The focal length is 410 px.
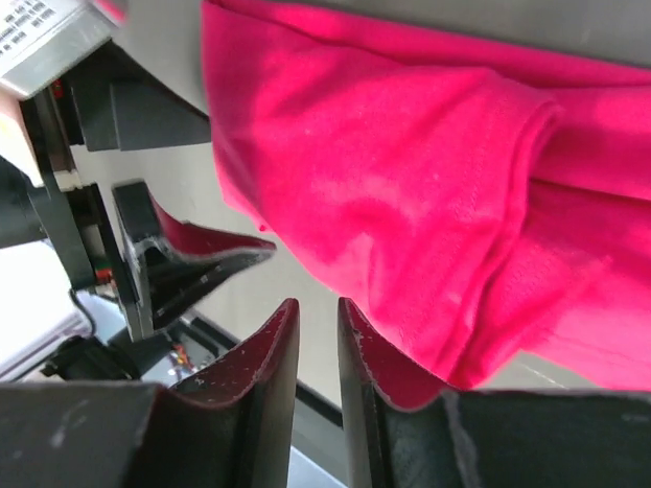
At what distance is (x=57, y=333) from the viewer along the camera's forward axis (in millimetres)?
783

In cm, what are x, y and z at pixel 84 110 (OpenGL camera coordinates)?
(-12.3, 6.8, -20.7)

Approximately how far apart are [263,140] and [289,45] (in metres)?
0.045

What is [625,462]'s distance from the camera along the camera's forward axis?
1.17 inches

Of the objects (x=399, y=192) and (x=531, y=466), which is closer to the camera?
(x=531, y=466)

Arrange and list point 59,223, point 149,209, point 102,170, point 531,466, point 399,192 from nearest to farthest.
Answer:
point 531,466 < point 149,209 < point 59,223 < point 399,192 < point 102,170

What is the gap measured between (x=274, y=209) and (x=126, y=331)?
38.2 cm

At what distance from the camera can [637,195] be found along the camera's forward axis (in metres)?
0.141

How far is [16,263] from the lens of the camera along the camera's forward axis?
671mm

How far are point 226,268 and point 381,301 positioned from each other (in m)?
0.081

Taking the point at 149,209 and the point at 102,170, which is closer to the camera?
the point at 149,209

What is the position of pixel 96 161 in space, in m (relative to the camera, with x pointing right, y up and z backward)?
(-0.225, 0.081, -0.402)

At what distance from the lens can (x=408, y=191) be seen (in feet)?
0.580

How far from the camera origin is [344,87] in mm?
176

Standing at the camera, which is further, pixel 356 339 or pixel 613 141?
pixel 613 141

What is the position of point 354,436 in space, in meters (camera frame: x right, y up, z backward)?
(0.006, -0.040, -0.085)

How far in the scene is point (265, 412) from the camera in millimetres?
68

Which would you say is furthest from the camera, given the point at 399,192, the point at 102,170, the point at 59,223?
the point at 102,170

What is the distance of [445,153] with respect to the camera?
0.537 ft

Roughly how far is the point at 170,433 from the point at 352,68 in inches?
6.64

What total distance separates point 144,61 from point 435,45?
206mm

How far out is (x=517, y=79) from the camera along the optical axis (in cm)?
15.3

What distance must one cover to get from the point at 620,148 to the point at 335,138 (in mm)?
109
